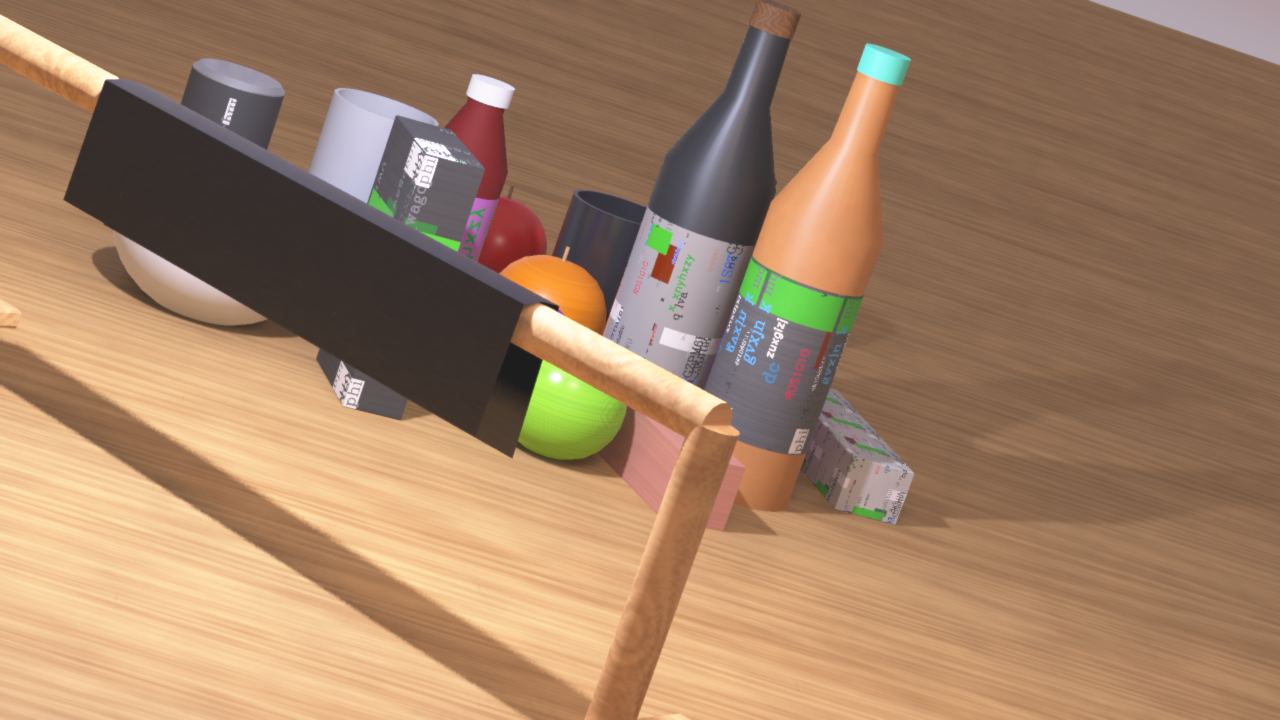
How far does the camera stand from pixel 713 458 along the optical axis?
1.556m

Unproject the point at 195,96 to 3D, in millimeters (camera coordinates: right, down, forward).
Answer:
(-303, -180, 2276)

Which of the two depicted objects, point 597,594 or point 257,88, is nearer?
point 597,594

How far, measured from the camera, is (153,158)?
1.769 m

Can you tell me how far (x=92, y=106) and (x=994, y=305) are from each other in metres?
1.460

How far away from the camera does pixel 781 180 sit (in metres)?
3.393

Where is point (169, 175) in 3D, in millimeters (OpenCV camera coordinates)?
(-248, -97, 1762)

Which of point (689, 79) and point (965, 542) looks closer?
point (965, 542)

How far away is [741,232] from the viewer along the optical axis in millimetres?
2148

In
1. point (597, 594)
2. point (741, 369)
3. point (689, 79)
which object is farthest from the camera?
point (689, 79)

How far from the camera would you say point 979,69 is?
16.209ft

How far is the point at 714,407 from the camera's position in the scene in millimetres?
1557

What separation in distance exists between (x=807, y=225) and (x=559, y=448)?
0.689 ft

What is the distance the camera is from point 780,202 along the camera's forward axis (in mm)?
2113

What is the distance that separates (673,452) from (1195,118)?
339.3 centimetres

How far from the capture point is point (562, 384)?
80.77 inches

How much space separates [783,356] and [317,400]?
0.977ft
